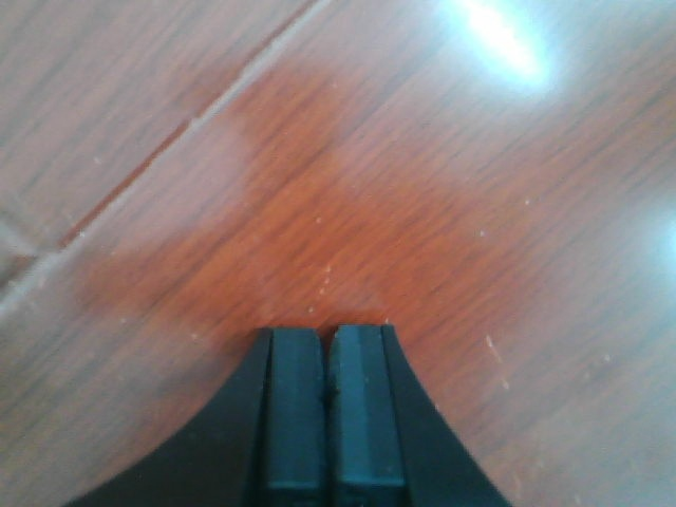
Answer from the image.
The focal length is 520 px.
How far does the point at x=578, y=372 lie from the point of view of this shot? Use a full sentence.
Along the camera's viewing axis, the point at x=578, y=372 is 125 mm out.
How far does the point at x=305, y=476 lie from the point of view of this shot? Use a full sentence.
Along the camera's viewing axis, the point at x=305, y=476 is 77 mm out.
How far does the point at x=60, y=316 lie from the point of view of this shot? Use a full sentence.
Along the camera's viewing axis, the point at x=60, y=316 is 115 mm out.
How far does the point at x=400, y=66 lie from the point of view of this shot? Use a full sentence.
Along the camera's viewing axis, the point at x=400, y=66 is 106 mm out.
